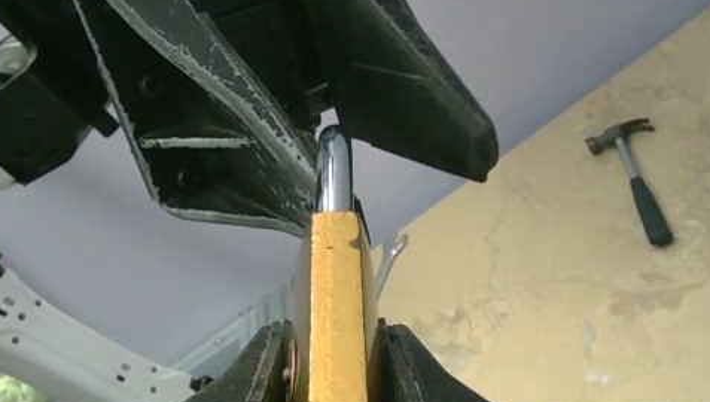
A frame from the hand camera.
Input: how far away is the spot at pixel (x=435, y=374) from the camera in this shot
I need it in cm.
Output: 10.7 cm
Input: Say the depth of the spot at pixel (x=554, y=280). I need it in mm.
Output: 601 mm
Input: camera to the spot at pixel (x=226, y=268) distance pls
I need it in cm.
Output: 86.1 cm
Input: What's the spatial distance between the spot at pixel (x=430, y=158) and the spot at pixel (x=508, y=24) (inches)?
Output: 23.7 in
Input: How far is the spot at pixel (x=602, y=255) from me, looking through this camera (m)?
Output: 0.585 m
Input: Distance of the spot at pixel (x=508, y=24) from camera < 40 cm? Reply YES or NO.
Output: NO
